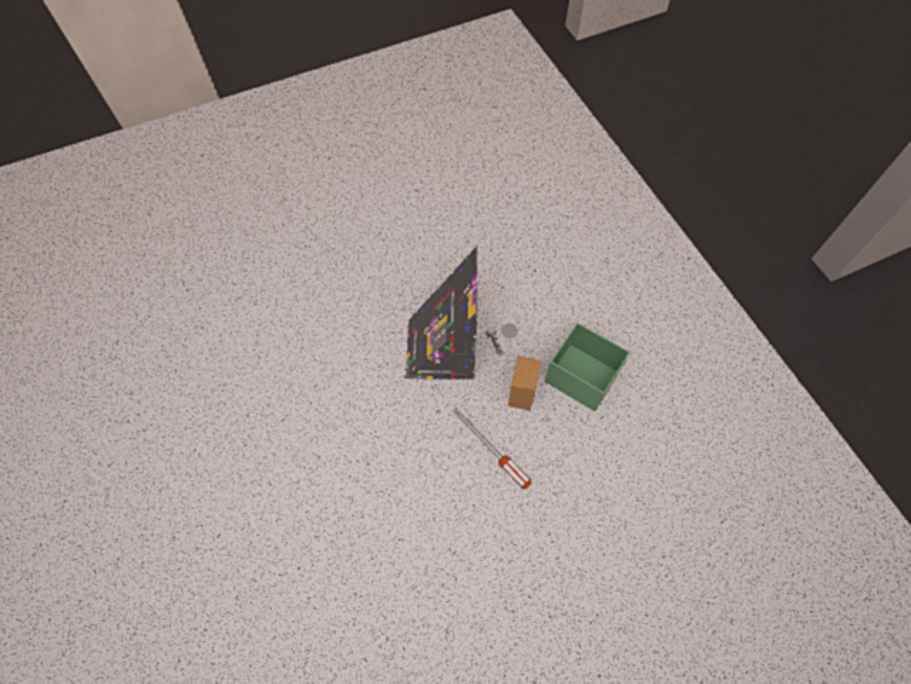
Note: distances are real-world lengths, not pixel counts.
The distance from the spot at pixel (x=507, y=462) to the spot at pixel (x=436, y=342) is 0.162 m.
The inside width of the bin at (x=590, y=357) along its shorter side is 0.062 m.
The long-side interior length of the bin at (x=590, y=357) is 0.070 m.
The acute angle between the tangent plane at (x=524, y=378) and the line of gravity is 90°.
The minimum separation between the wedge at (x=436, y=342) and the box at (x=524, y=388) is 0.048 m.
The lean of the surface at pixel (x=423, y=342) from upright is 28°.
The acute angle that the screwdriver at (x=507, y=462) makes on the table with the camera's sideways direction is 48°.
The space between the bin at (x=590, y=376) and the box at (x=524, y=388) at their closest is 0.011 m.
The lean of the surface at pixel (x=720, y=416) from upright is 90°.
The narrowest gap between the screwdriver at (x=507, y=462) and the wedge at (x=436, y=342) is 0.042 m.
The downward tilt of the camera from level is 63°.
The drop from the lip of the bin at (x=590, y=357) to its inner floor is 0.056 m.
